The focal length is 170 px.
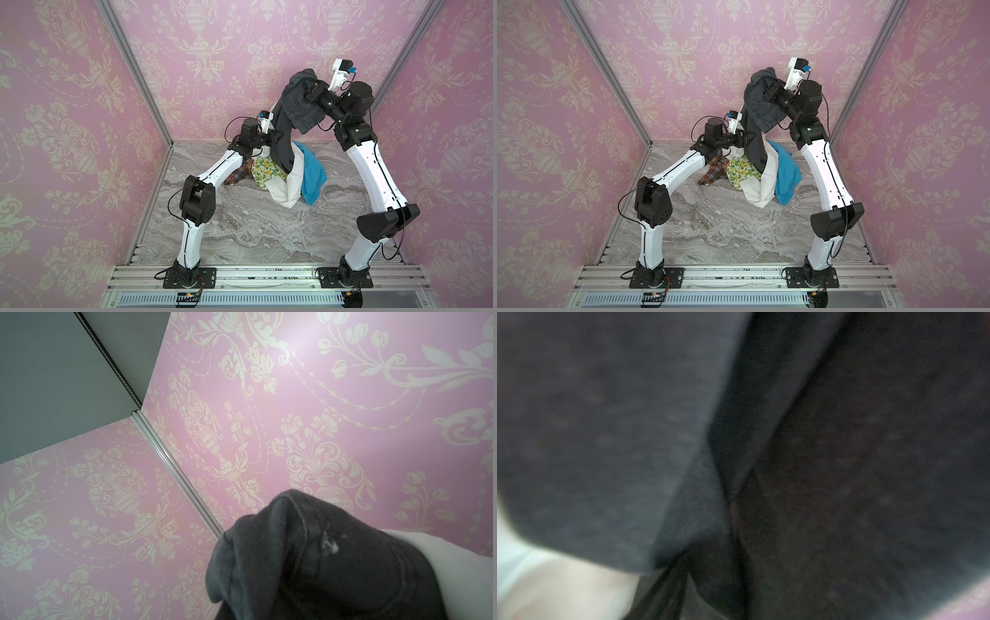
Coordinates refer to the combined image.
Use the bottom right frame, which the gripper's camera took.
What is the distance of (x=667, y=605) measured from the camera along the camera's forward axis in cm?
6.9

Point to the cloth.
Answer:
(844, 445)
